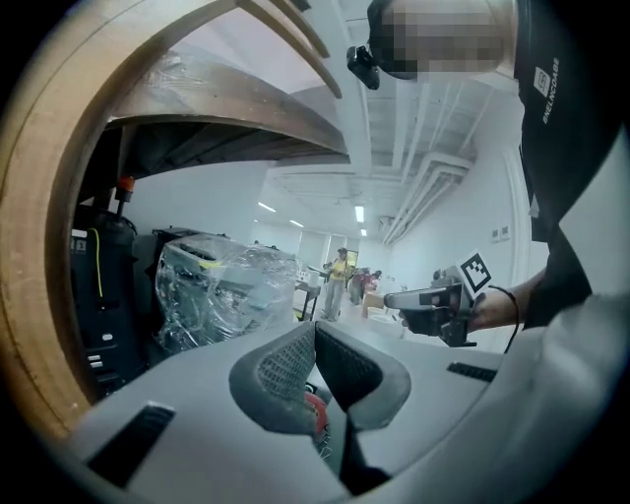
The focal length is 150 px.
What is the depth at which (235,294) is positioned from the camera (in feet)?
1.678

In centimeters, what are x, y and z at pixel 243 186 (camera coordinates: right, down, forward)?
(-110.7, -97.4, 202.4)

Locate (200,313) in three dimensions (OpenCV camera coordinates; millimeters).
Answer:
(-448, 242, 464)

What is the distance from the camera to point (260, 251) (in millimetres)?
674

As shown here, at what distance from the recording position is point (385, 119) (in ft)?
3.907

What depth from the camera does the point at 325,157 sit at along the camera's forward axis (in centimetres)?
201.7

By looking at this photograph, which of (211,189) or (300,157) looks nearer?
(211,189)

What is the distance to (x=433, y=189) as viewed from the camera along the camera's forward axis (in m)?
1.794

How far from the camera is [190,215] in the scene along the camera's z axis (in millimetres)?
1384

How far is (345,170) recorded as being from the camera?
204.9 cm

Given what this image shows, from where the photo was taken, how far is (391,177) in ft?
6.188

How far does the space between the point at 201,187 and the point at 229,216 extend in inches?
22.71

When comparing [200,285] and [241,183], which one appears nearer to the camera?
[200,285]

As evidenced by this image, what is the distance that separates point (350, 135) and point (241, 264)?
1622mm

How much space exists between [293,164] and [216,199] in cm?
131.0

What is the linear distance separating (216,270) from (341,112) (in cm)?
155.1

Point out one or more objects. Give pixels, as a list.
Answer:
- red vacuum [316,408]

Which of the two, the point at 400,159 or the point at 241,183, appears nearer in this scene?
the point at 400,159
